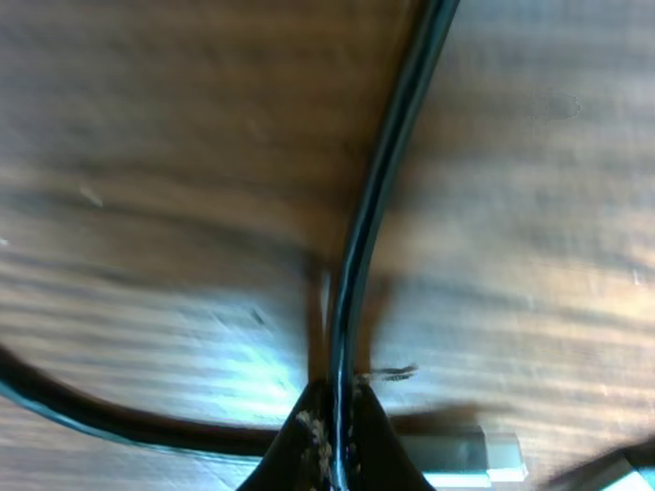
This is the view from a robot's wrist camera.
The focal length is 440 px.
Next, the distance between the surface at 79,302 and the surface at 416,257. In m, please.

0.06 metres or so.

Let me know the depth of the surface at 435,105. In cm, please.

Its depth is about 6 centimetres.

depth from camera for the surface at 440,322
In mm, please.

Maybe 85 millimetres.

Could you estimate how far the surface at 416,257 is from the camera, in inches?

About 3 inches.

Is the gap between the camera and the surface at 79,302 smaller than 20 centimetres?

Yes

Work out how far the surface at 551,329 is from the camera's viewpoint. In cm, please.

Roughly 9 centimetres from the viewpoint.

